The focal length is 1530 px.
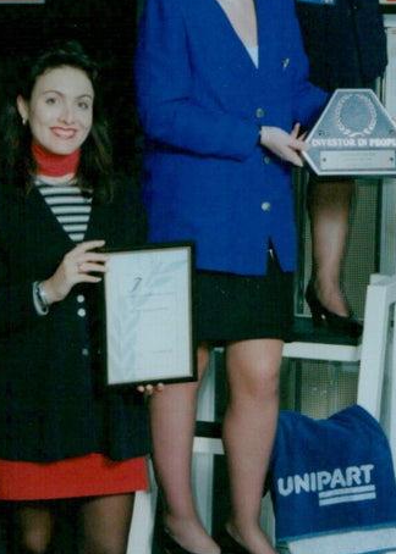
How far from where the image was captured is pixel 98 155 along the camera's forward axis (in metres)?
3.28

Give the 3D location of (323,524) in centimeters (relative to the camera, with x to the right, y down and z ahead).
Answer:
(29, 58, 360)

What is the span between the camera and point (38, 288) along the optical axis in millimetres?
3183

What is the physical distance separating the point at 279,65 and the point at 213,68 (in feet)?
0.61

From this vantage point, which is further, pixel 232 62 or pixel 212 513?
pixel 212 513

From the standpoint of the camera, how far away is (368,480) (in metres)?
3.64

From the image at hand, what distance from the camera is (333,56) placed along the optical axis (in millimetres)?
3756

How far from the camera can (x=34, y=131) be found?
10.6 feet

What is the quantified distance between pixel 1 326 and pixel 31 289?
4.0 inches

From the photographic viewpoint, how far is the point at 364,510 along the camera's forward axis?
3639 mm

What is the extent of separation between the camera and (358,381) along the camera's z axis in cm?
391

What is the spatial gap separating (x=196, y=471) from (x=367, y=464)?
81 centimetres

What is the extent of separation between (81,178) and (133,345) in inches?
15.0

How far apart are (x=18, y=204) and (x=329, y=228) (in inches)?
37.8

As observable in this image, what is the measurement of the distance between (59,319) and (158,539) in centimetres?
85

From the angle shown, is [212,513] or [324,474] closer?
[324,474]

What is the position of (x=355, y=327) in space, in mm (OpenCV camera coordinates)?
(392, 127, 3805)

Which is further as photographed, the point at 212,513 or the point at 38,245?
the point at 212,513

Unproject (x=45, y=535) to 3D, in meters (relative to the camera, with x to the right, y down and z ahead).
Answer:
(-0.33, 0.55, 3.30)

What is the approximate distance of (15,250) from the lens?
3233 millimetres

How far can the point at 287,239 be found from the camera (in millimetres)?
3554
